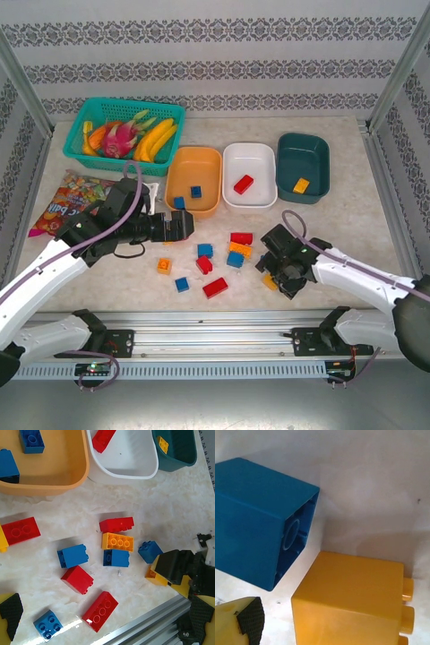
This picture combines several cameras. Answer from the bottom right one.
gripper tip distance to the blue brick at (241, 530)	51 mm
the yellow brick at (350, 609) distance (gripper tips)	17 mm
